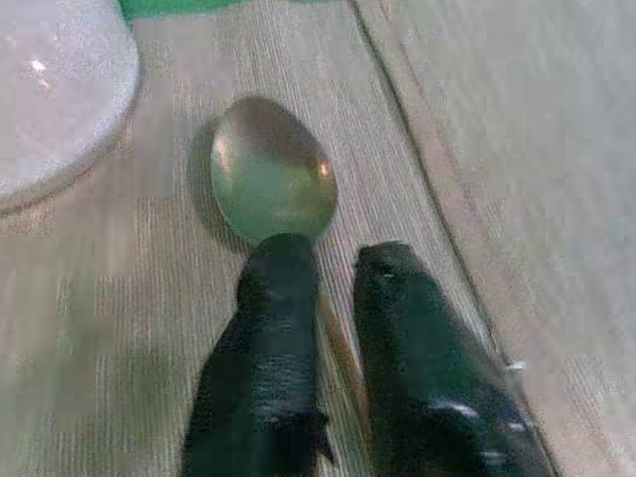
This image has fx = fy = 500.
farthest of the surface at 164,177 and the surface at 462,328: surface at 164,177
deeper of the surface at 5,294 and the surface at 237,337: surface at 5,294
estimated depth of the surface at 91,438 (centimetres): 14.3
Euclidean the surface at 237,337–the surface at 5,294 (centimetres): 12.8
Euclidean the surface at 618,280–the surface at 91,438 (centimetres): 17.5
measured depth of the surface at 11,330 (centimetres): 15.5
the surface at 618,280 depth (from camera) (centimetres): 17.4
